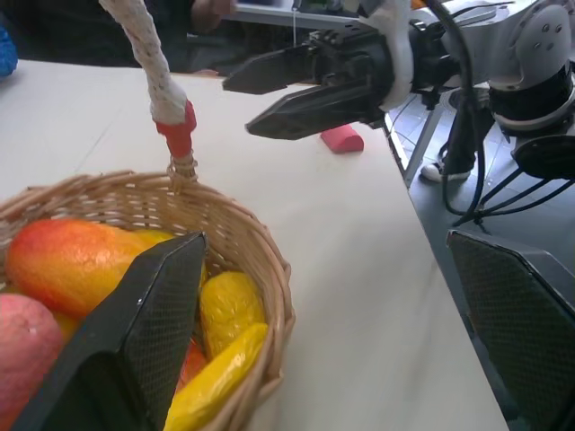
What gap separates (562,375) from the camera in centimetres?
6.0

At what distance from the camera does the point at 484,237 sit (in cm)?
9.0

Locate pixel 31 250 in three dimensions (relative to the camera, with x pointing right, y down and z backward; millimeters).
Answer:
(-157, 21, -216)

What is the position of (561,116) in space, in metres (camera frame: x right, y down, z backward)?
(0.224, -0.082, -0.285)

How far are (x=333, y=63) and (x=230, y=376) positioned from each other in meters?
0.191

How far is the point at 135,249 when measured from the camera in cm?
23.0

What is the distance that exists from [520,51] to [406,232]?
19.5cm

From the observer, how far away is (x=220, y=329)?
0.722ft

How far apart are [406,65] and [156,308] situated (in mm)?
212

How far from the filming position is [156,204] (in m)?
0.264

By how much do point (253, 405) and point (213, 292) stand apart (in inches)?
3.89

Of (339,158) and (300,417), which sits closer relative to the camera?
(300,417)

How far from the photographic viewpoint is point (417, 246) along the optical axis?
369mm

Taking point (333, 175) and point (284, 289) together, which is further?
point (333, 175)

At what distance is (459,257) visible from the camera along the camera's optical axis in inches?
3.80

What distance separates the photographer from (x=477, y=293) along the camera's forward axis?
8.7 cm

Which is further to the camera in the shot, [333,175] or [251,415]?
[333,175]

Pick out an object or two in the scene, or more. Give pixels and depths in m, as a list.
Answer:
- mango (75, 260): 0.211 m
